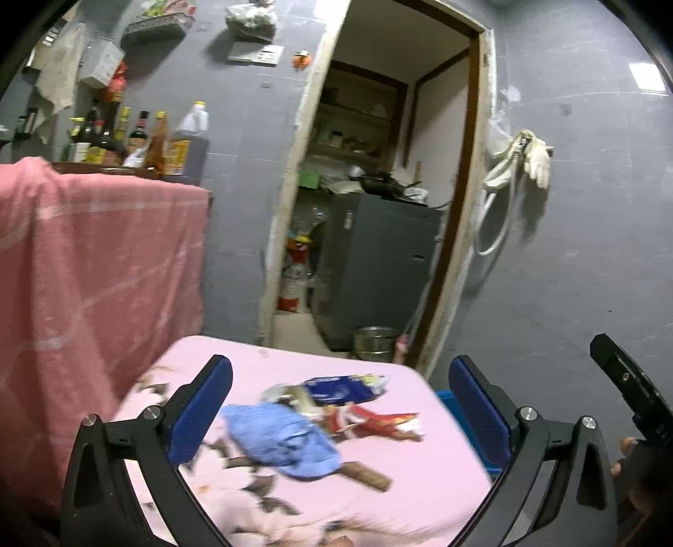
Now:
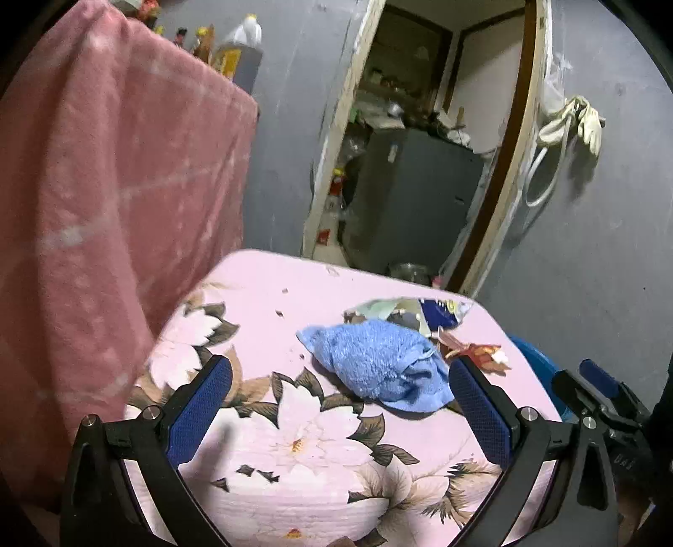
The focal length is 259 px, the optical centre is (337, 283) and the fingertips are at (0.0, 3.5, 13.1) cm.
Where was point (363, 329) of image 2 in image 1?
[255, 411]
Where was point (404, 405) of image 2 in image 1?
[289, 469]
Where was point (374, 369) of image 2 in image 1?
[257, 441]
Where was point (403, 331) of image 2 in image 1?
[284, 413]
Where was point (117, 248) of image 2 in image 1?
[84, 345]
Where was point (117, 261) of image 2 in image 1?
[84, 356]
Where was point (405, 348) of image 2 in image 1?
[282, 427]
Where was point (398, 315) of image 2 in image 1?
[286, 399]
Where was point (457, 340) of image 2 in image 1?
[368, 412]
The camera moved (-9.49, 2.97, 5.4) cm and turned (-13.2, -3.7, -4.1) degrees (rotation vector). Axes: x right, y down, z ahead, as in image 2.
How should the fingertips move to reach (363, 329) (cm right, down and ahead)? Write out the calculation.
Match in image 1: (255, 411)
Lens distortion: too large to triangulate
Depth by eye: about 20.4 cm
Right of the camera = (x - centre x) * depth / focal length = (363 - 337) * 20.4 / 259 = 2.0 cm
Down from the camera = (y - centre y) * depth / focal length = (329 - 283) * 20.4 / 259 = 3.6 cm
From the fingertips = (right, down, depth) - fingertips = (2.0, 3.6, 20.4) - (0.0, 3.5, 13.1) = (2.0, 0.1, 7.3) cm
Is that point where the fingertips would close? no
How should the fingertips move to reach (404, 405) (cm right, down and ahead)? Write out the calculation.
Match in image 1: (289, 469)
Lens distortion: too large to triangulate
Depth by eye: about 18.2 cm
Right of the camera: about 5.3 cm
Down from the camera: about 9.5 cm
From the fingertips = (right, down, depth) - fingertips = (5.3, 9.5, 18.2) - (0.0, 3.5, 13.1) = (5.3, 6.0, 5.1) cm
Is that point where the fingertips would close? no
